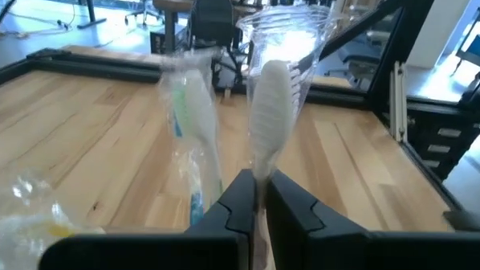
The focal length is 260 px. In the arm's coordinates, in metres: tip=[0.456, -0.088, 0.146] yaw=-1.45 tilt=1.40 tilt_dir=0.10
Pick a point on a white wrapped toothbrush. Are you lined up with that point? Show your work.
White wrapped toothbrush: pixel (269, 107)
Spot straight below the gripper: (260, 178)
Gap right in the picture ~ -0.002 m
Gap up in the picture ~ 0.000 m
Picture right, in the arm's axes = (cos(yaw), sin(yaw)) = (cos(-1.45), sin(-1.45)) = (0.121, -0.993)
Picture up, in the arm's axes = (-sin(yaw), cos(yaw)) = (0.993, 0.121)
Move = gap right * picture right + gap up * picture up = -0.002 * (0.121, -0.993) + 0.000 * (0.993, 0.121) = (0.000, 0.002) m
Target = tip + move = (0.456, -0.088) + (0.000, 0.002) = (0.456, -0.086) m
Length of the move = sqrt(0.000**2 + 0.002**2) = 0.002 m
Lined up (within 0.02 m)? 0.002 < 0.02, so yes
